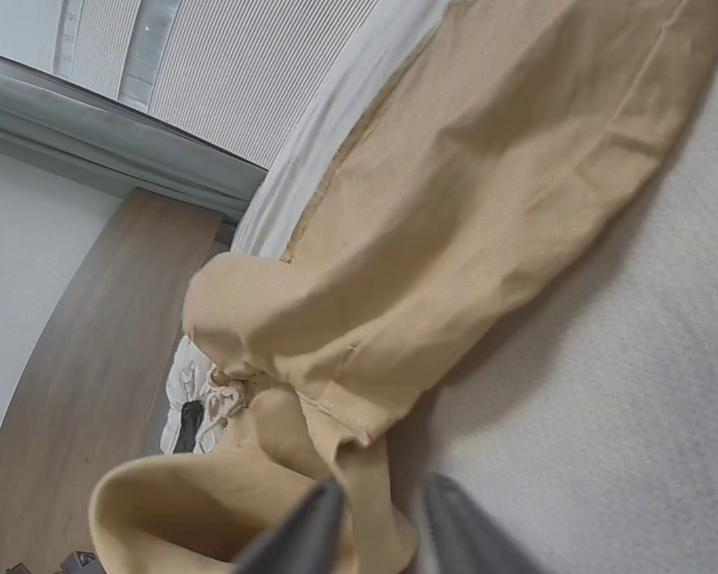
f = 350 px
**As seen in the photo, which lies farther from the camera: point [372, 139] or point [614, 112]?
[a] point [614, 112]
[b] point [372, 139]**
b

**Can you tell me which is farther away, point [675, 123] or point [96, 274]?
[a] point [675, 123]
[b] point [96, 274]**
b

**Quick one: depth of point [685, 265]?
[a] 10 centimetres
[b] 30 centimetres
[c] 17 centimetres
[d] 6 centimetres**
d

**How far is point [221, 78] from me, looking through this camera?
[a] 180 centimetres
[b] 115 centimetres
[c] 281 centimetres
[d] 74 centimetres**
b

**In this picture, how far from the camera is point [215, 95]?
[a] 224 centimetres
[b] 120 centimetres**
b

